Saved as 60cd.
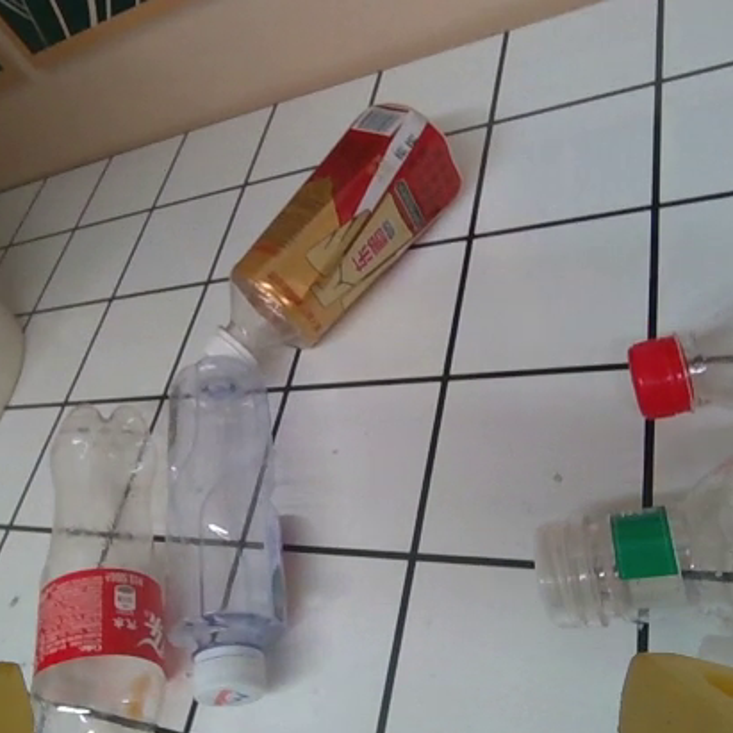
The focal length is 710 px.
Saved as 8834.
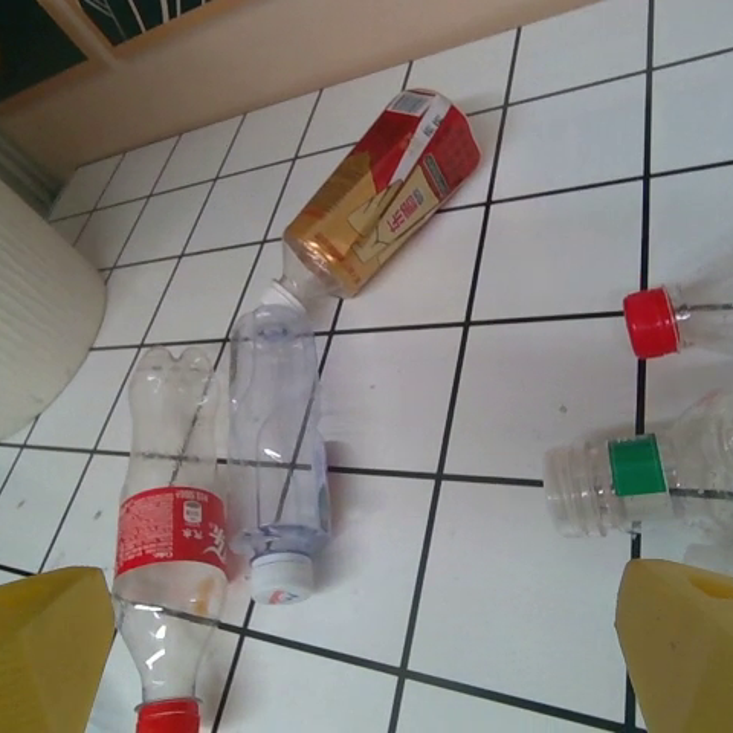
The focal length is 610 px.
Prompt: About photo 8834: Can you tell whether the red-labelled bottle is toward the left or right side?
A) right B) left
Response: B

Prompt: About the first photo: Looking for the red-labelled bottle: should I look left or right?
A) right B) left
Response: B

